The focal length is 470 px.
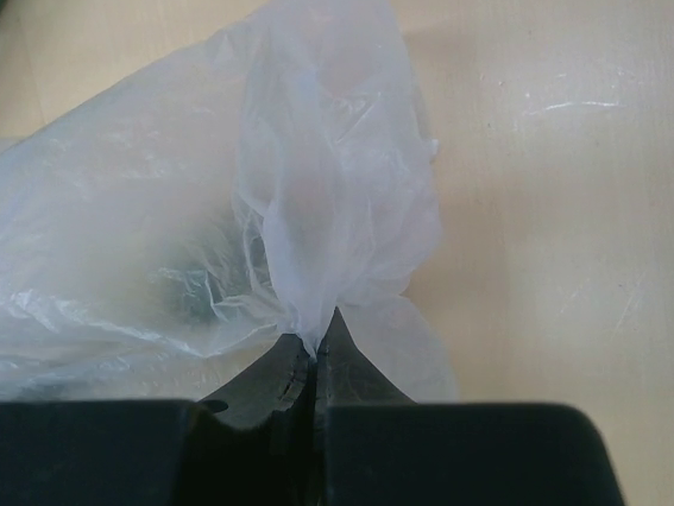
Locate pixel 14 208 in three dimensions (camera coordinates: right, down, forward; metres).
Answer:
(-0.223, -0.031, 0.321)

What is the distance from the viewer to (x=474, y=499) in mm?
29

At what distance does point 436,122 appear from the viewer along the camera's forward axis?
26.1 centimetres

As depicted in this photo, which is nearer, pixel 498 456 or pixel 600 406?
pixel 498 456

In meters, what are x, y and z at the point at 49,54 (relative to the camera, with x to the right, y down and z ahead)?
(-0.206, -0.142, 0.333)

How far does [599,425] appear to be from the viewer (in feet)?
0.864

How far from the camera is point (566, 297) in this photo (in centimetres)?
25.7

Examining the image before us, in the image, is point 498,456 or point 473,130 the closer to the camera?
point 498,456

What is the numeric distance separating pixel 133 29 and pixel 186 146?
95mm

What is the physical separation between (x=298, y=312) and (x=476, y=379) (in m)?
0.182

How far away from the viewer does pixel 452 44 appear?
0.829ft

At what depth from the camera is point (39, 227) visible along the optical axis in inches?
12.37

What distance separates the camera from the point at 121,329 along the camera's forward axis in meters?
0.304

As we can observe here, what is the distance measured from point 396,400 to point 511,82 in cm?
22.1

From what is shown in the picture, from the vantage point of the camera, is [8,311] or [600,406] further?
[8,311]

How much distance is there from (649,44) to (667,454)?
21.6 centimetres

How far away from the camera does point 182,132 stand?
290 mm

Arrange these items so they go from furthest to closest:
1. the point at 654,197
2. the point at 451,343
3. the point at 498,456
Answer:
the point at 451,343
the point at 654,197
the point at 498,456

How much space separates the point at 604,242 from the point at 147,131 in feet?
0.906

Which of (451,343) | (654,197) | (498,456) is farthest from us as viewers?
(451,343)

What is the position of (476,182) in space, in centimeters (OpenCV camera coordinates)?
(7.7, -3.9, 26.0)

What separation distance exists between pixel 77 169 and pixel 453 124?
0.791 feet

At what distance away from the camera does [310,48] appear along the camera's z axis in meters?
0.262
